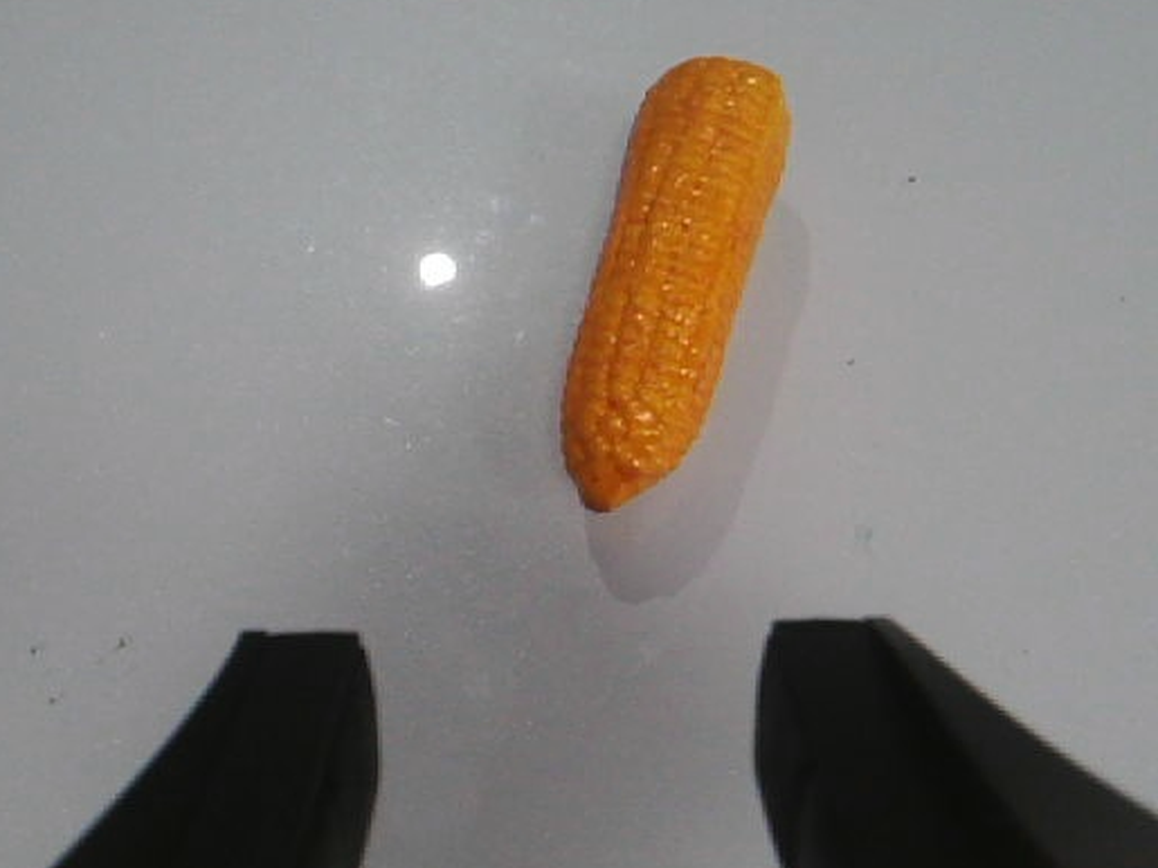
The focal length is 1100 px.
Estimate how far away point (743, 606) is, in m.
0.290
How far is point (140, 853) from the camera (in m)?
0.073
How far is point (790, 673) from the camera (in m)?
0.110
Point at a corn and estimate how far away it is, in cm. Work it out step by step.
Position in the image: (700, 176)
Edges: (596, 508), (735, 61)
Span in pixels = sqrt((735 - 596)**2 + (508 - 61)**2) = 468 px
Physical span ~ 13.0 cm
Depth = focal length * physical span / span in pixels = 1100 * 13.0 / 468 = 30.6 cm
